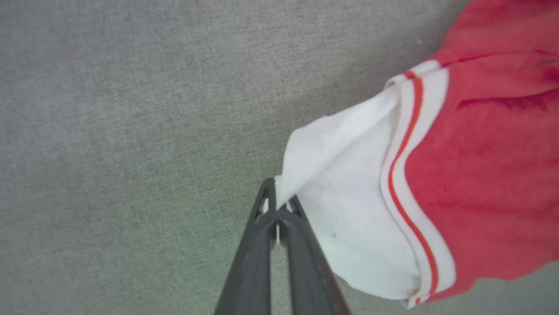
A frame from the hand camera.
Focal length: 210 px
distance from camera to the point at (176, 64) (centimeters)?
13.1 cm

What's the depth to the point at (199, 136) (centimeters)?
13.0 cm

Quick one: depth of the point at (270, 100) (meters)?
0.135 m

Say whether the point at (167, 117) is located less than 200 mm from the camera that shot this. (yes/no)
Yes

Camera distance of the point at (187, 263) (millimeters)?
130 mm

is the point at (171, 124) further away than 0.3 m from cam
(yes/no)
No

